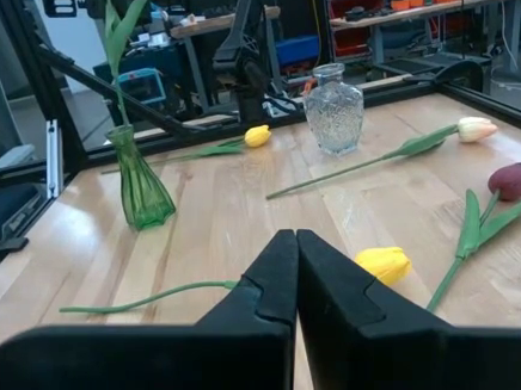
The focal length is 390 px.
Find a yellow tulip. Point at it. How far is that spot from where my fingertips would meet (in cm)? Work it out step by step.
Where the fingertips would meet: at (298, 242), depth ~ 10.9 cm
Yellow tulip: at (385, 260), depth ~ 30.5 cm
Ahead = object depth - fingertip depth = 30.5 - 10.9 = 19.6 cm
Right of the fingertips ~ 8.8 cm
Down from the fingertips ~ 4.8 cm
Distance = sqrt(ahead**2 + right**2 + down**2) = sqrt(19.6**2 + 8.8**2 + 4.8**2) = 22.0 cm
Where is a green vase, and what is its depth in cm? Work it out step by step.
Pixel: (146, 200)
Edge pixels: (110, 132), (156, 224)
Size in the image = sqrt((156 - 110)**2 + (224 - 132)**2) = 103 px
Actual size ~ 13.1 cm
Distance = focal length * actual size / size in the image = 390 * 13.1 / 103 = 49.6 cm
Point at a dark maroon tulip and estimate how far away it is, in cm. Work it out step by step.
Pixel: (510, 179)
Edge pixels: (503, 167), (518, 197)
Size in the image = sqrt((518 - 503)**2 + (197 - 167)**2) = 34 px
Actual size ~ 3.4 cm
Distance = focal length * actual size / size in the image = 390 * 3.4 / 34 = 39.0 cm
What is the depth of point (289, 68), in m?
4.403
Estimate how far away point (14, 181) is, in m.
0.769
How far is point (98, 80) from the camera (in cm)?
69.5
